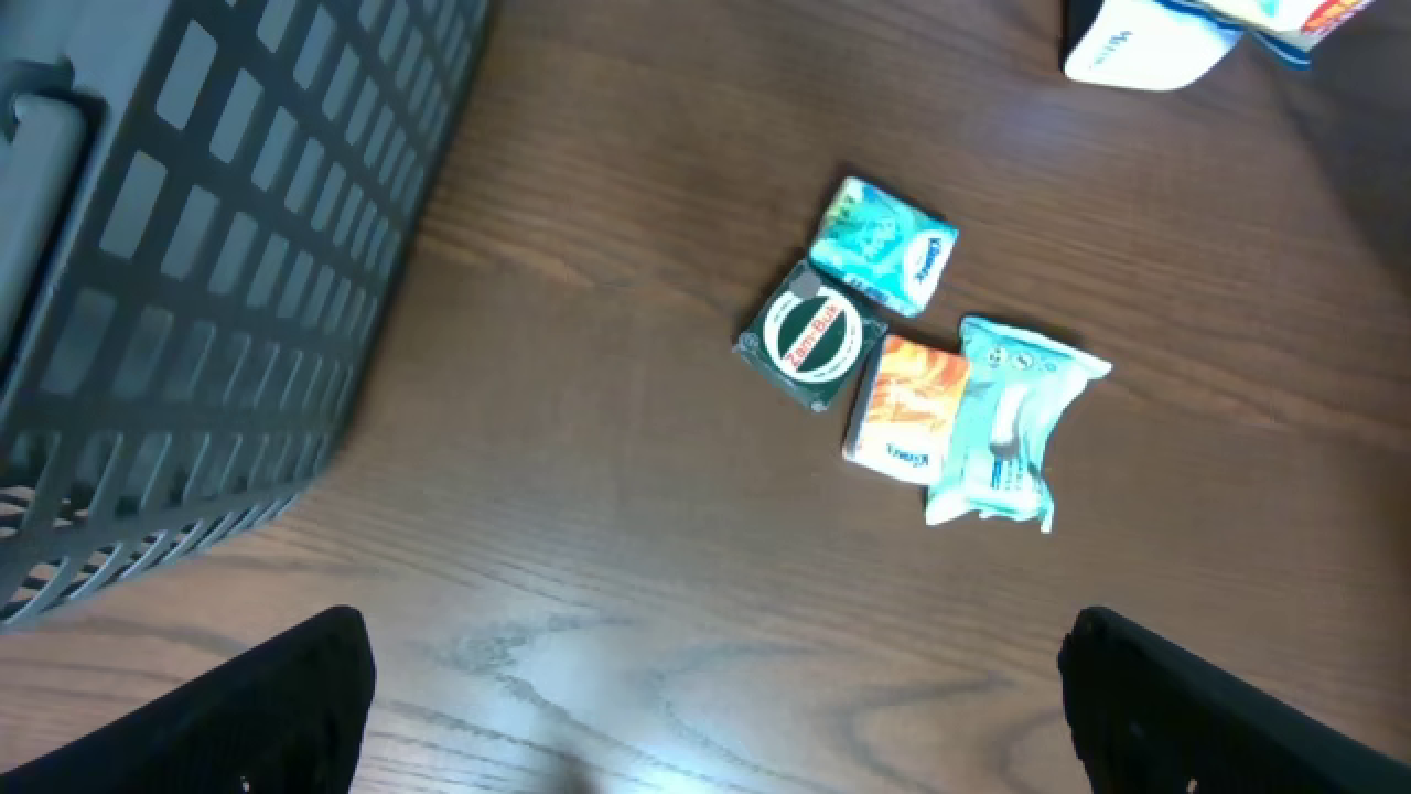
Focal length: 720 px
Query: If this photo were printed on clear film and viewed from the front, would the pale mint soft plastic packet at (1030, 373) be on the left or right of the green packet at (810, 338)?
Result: Right
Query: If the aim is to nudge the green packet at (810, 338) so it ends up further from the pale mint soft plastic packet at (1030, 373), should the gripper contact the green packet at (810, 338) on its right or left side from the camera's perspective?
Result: Right
